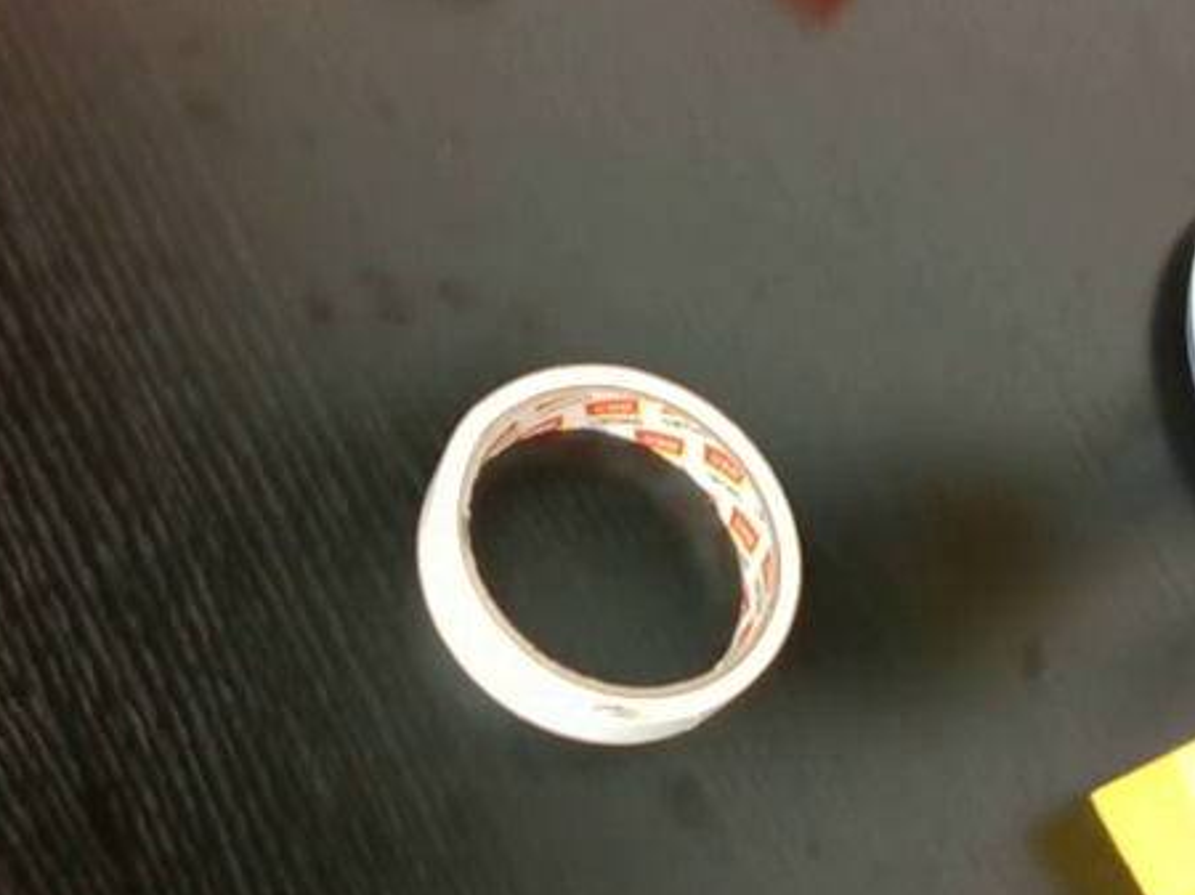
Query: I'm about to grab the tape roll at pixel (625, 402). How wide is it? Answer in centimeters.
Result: 8.8
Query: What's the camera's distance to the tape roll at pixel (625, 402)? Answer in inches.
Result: 15.0
